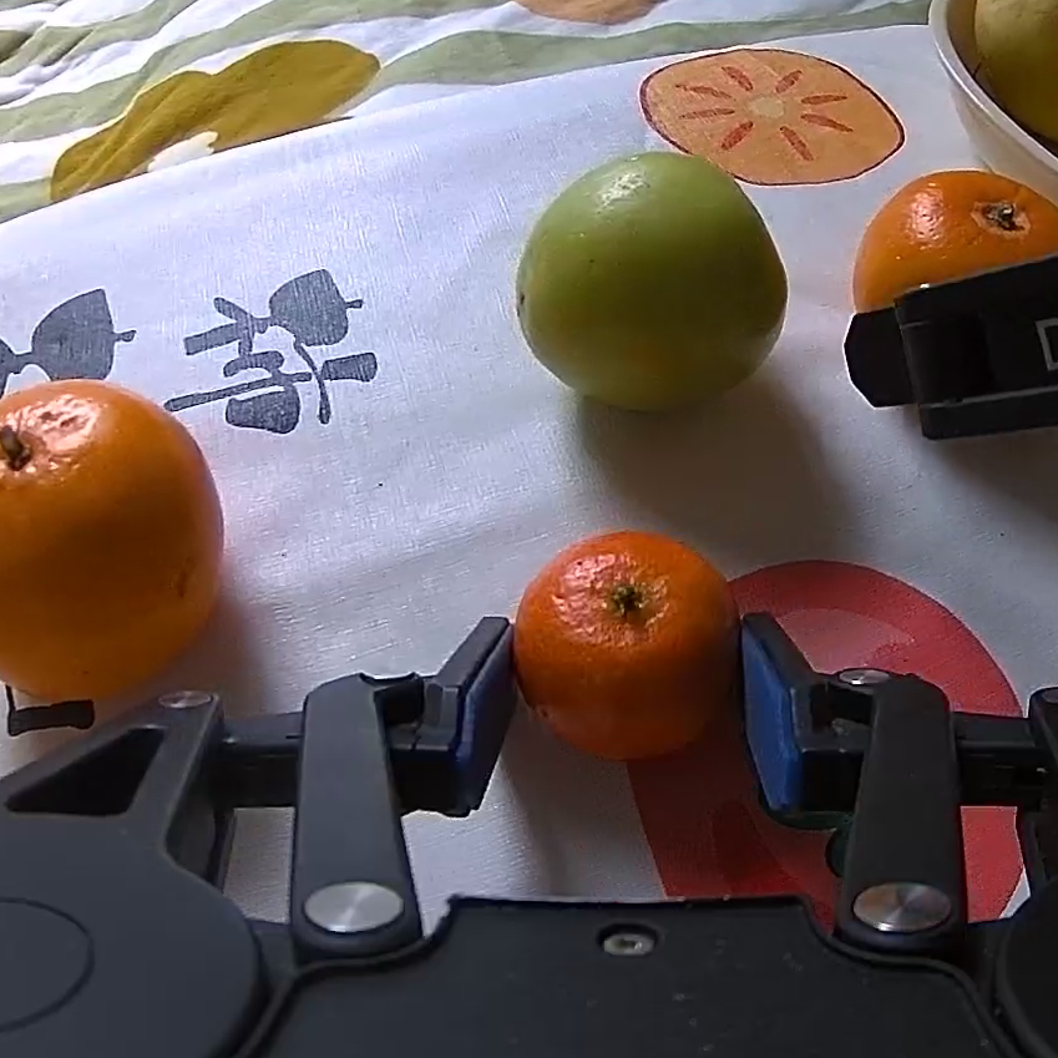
1. If a visual-servo error is the green apple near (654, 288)'s pixel position minus the orange near (72, 524)'s, does the x part of that error point left or right?
1) left
2) right
2) right
2. Measuring each object's horizontal distance from the right edge of the image, which is farther, the green apple or the orange near (72, 524)?
1) the orange
2) the green apple
1) the orange
3. Once the picture is rotated 180 degrees, which would have the larger top-origin y pixel value, the orange near (72, 524) or the green apple?
1) the orange
2) the green apple
2) the green apple
